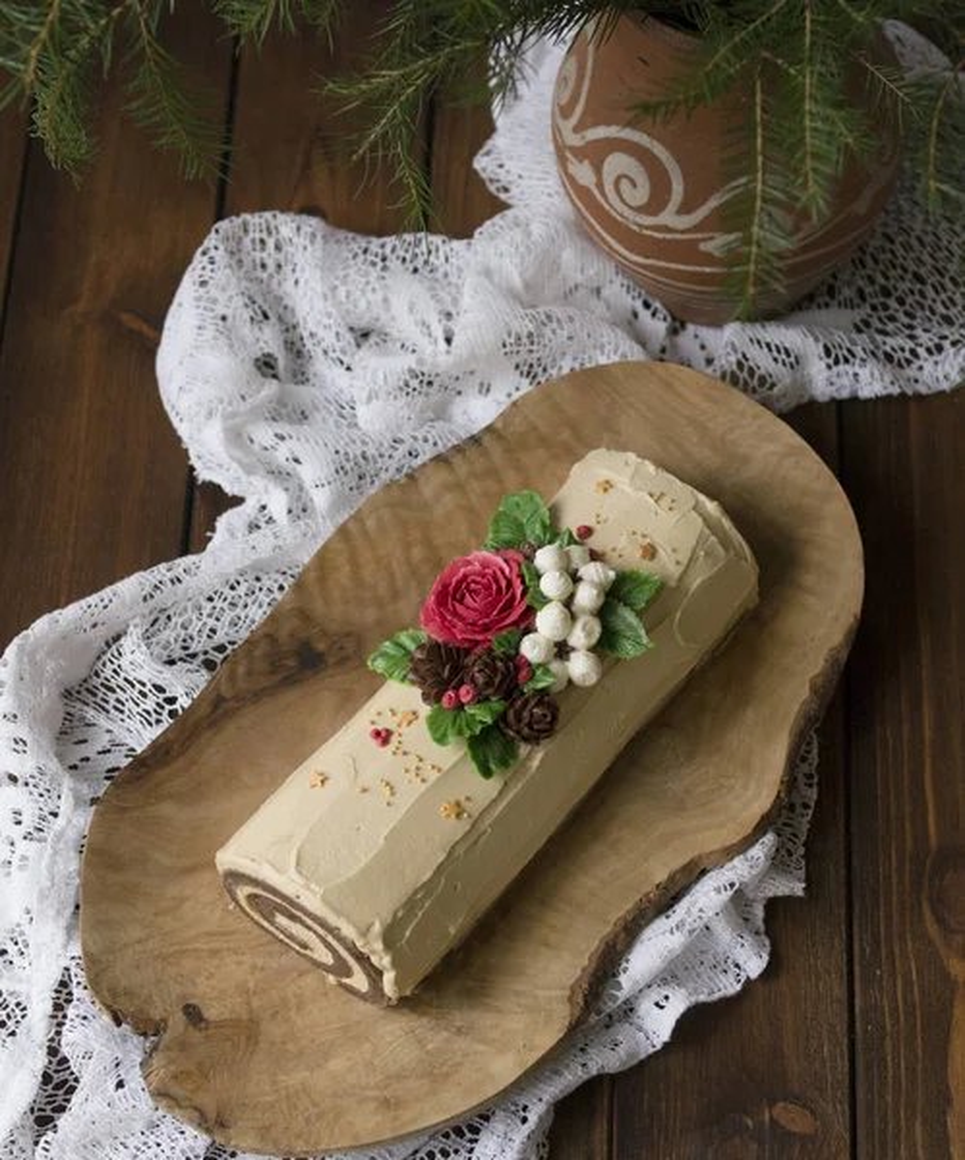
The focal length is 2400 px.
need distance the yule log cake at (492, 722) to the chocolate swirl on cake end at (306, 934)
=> 4.7in
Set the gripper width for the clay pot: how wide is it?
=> 6.3in
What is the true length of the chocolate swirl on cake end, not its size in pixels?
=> 3.4in
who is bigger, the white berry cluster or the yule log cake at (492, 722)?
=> the yule log cake
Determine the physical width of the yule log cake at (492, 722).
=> 4.1in
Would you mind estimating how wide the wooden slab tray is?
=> 8.5in
